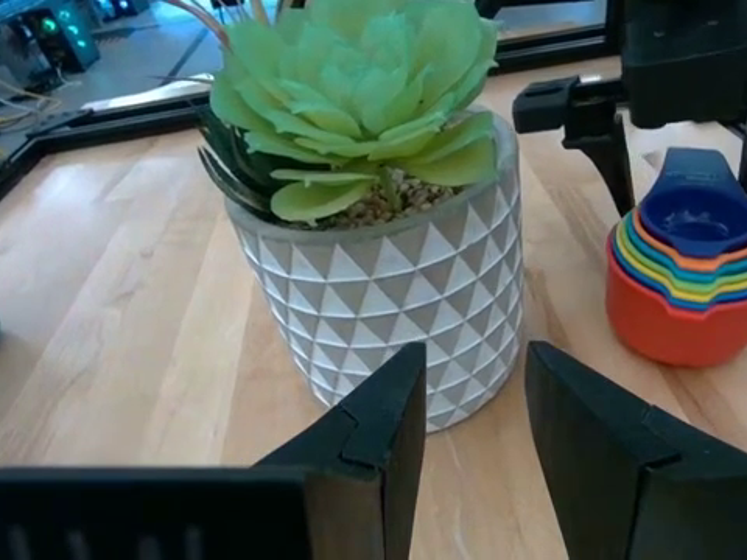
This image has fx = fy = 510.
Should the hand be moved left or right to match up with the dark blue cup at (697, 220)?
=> right
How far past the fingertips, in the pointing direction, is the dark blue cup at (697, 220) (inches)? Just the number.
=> 5.5
